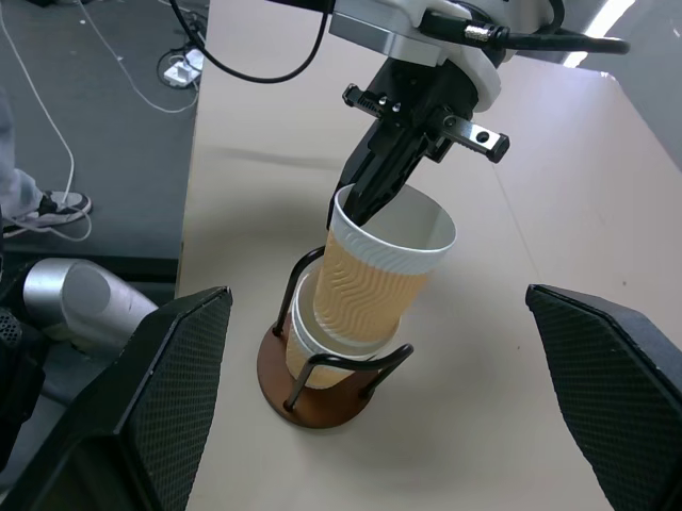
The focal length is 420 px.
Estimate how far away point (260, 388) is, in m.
0.327
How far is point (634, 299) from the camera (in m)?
0.478
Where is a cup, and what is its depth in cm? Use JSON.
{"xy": [377, 263], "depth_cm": 21.5}
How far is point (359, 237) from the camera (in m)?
0.211
